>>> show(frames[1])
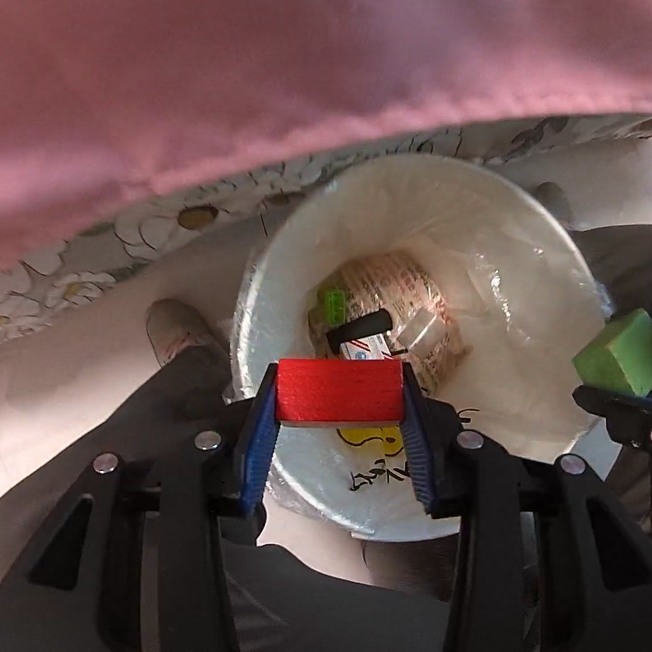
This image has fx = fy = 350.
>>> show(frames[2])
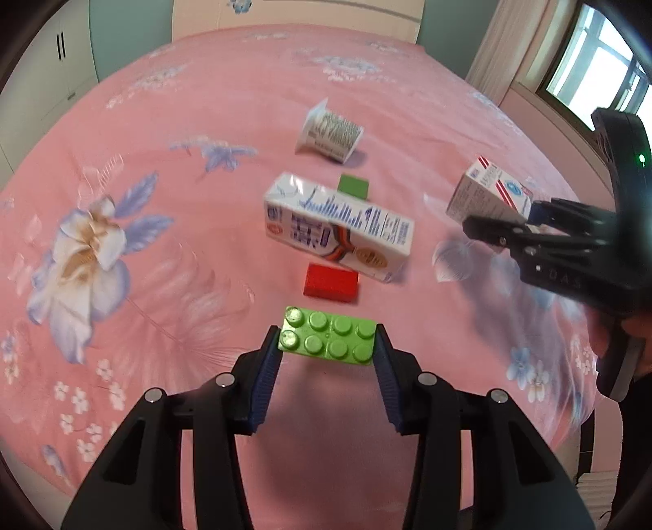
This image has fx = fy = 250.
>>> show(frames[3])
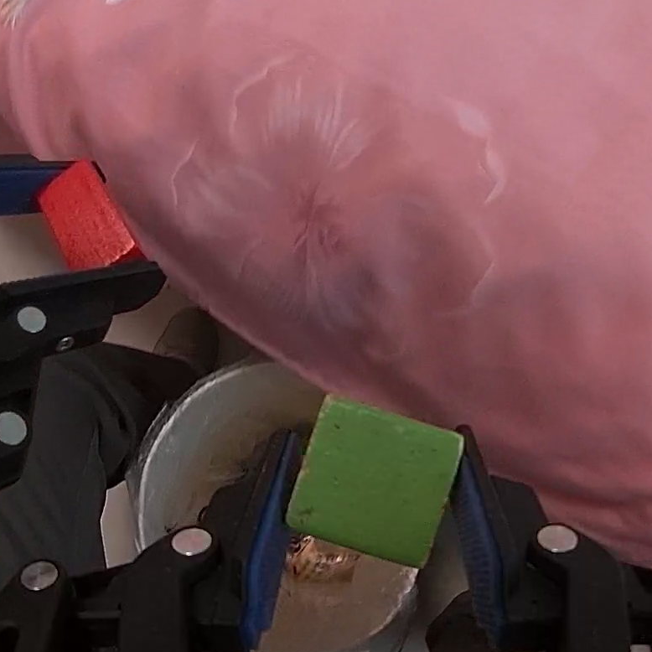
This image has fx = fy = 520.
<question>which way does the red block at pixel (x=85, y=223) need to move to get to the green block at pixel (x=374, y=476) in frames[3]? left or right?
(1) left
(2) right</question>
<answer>(2) right</answer>
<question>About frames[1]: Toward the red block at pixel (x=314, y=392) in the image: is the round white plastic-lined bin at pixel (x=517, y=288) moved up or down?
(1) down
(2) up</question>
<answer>(1) down</answer>
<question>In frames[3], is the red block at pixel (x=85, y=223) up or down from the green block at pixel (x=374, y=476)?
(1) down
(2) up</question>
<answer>(2) up</answer>
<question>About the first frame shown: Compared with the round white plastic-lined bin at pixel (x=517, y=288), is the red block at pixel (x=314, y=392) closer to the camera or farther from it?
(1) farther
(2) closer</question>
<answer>(2) closer</answer>
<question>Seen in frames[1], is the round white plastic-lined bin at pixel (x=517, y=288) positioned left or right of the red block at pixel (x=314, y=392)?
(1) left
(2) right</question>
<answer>(2) right</answer>
